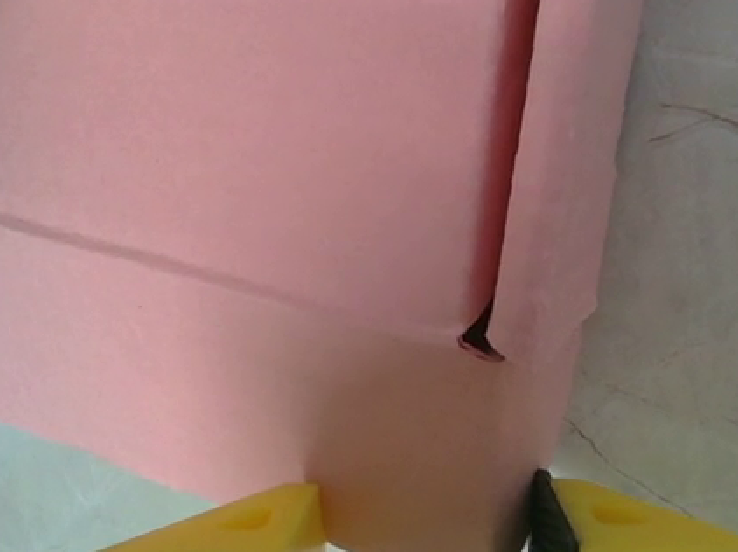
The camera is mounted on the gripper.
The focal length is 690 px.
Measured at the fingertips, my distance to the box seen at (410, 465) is 1.3 centimeters.
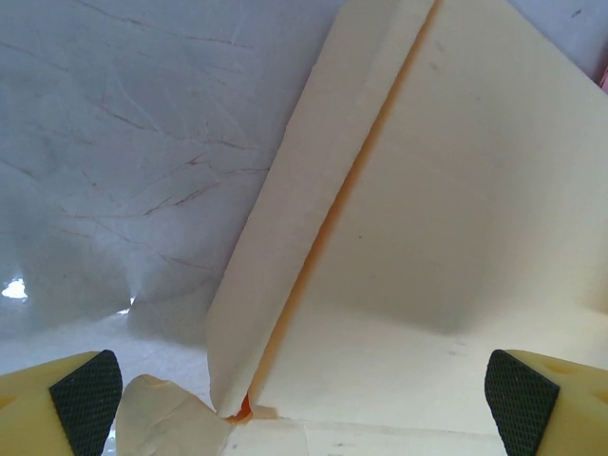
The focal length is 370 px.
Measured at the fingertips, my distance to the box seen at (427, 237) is 4.6 centimeters.
